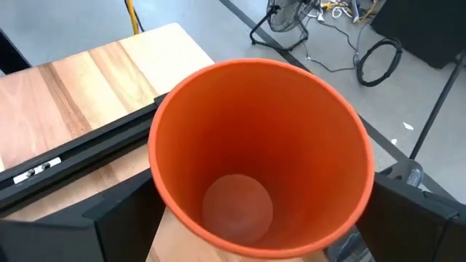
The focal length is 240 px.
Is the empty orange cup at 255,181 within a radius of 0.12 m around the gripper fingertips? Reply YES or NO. YES.
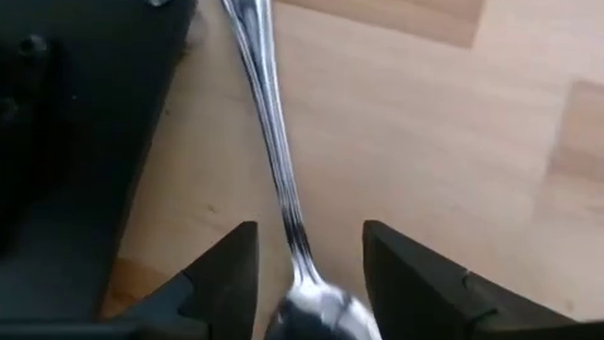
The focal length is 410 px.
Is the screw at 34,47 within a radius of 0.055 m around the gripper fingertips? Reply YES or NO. NO.
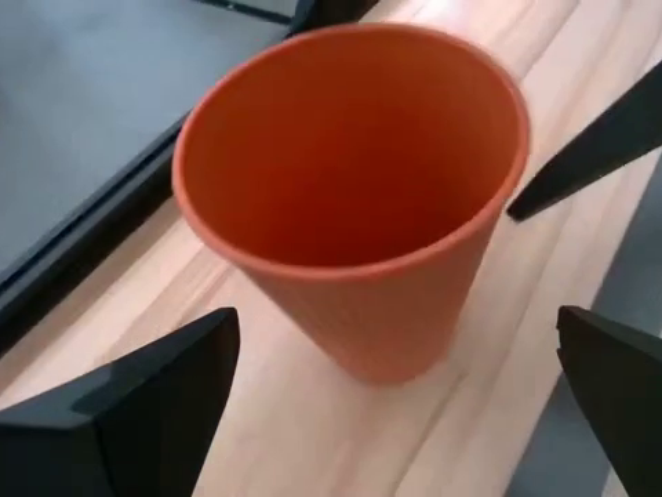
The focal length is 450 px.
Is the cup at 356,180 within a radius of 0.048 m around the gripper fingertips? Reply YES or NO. NO.
